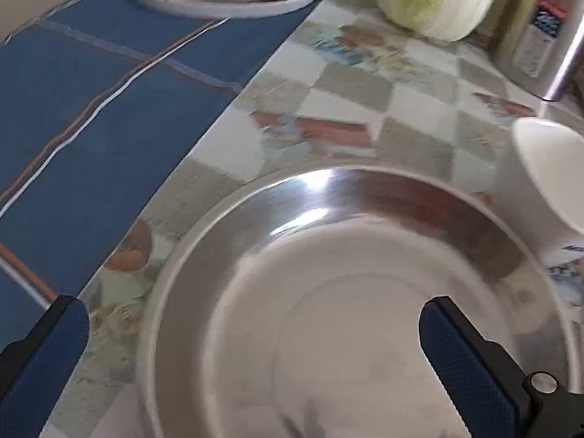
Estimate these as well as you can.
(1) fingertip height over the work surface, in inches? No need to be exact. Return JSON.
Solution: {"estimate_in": 3}
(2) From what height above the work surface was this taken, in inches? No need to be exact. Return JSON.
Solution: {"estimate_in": 8}
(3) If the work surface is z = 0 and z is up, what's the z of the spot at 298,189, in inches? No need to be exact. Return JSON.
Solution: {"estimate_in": 1}
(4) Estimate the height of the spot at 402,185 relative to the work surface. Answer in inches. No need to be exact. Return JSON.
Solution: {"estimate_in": 1}
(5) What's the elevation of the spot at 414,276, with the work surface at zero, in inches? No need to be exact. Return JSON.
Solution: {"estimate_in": 0}
